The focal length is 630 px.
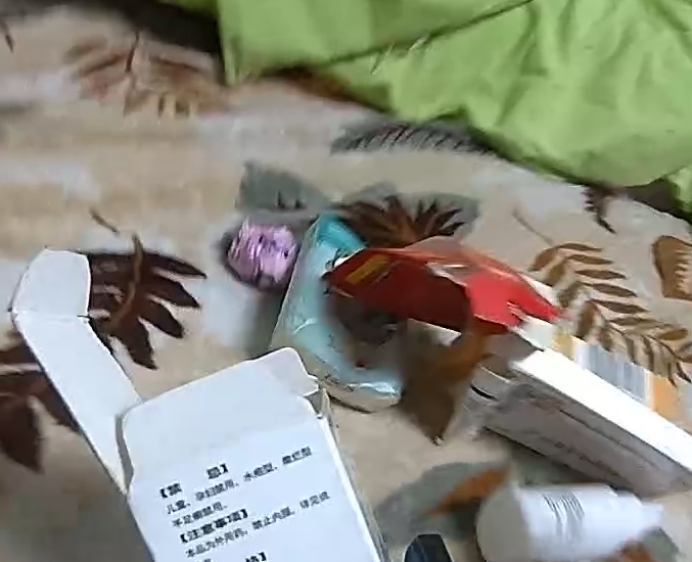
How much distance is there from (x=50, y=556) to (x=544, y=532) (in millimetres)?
159

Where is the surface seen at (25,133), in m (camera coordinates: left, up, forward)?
(0.170, 0.086, 0.304)

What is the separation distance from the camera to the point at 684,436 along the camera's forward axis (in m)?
0.23

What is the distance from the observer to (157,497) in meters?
0.09

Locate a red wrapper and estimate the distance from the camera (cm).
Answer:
[433,285], 21.4 cm

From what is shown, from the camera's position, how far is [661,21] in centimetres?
56.8

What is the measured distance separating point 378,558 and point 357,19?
1.417 ft

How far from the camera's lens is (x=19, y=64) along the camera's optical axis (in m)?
0.36

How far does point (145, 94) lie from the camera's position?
1.252 ft

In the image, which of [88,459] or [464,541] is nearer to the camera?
[88,459]

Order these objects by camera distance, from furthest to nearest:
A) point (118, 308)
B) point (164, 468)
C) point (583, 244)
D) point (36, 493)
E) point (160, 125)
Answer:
point (583, 244)
point (160, 125)
point (118, 308)
point (36, 493)
point (164, 468)

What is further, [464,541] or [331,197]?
[331,197]

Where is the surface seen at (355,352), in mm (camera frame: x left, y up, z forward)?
(-4, -27, 237)

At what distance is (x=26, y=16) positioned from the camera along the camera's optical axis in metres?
0.41

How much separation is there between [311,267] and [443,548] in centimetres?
15.6

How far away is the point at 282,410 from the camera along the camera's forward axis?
0.321 ft

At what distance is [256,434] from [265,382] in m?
0.01

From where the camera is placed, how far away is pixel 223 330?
24.6 centimetres
